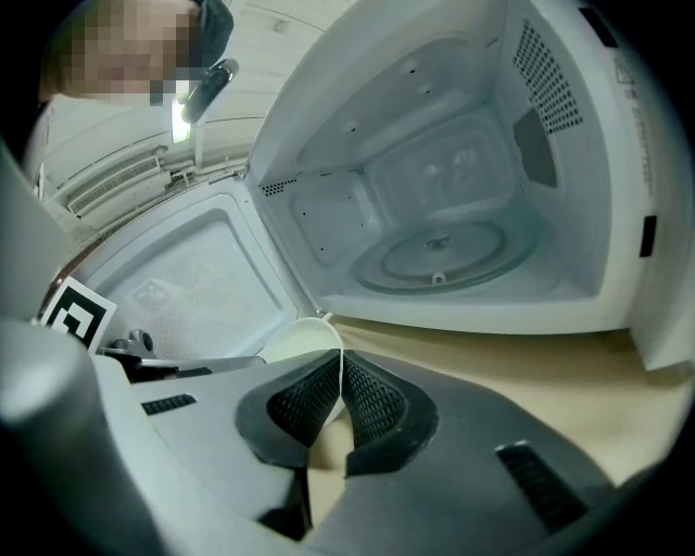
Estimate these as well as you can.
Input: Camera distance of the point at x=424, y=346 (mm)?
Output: 142 mm
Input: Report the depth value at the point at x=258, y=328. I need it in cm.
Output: 19.5 cm
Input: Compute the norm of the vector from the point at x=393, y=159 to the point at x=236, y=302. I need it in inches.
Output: 14.7 in
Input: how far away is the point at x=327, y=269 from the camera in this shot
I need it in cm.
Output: 25.2 cm
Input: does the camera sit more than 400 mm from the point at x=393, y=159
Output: nope
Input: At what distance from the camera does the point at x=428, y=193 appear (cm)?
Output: 29.1 cm
